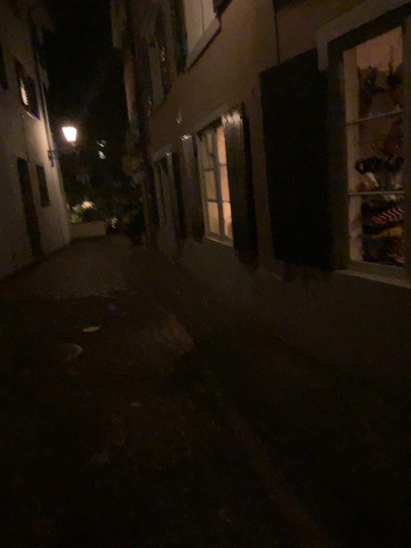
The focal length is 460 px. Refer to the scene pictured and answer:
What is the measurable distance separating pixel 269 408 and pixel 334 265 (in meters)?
1.12

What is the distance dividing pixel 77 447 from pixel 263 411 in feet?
4.01

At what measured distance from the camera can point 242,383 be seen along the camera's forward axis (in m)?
3.51

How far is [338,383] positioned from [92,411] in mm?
1796

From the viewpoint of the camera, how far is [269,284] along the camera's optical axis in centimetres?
435

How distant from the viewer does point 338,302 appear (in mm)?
3322

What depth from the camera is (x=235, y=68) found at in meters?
4.41

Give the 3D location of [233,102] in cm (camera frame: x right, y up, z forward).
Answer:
(29, 164, 453)

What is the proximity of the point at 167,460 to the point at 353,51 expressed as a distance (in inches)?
119

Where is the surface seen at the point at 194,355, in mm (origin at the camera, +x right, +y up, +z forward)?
(-90, -809, 4230)

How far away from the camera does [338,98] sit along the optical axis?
3121 mm

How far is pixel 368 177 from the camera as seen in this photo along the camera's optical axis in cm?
315

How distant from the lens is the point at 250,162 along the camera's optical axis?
14.3ft

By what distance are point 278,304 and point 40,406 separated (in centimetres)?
220

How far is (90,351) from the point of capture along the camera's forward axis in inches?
185

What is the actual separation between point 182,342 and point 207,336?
11.3 inches

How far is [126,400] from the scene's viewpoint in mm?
3465

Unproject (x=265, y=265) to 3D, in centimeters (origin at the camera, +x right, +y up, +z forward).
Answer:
(57, 2, 430)
